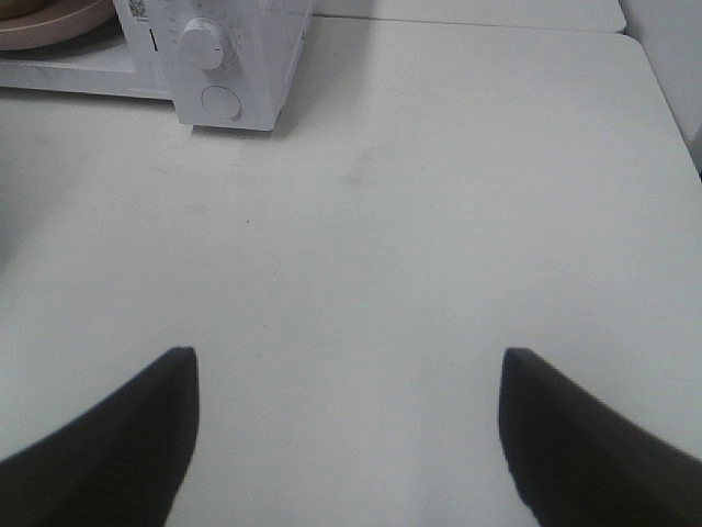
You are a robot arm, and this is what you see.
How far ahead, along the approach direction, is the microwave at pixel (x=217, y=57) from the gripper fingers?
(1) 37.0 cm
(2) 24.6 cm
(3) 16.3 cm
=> 1
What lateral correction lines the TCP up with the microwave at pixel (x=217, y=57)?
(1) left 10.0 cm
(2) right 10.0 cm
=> 1
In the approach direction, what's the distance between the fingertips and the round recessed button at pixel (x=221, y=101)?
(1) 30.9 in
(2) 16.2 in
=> 2
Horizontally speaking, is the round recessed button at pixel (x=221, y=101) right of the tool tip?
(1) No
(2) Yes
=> 1
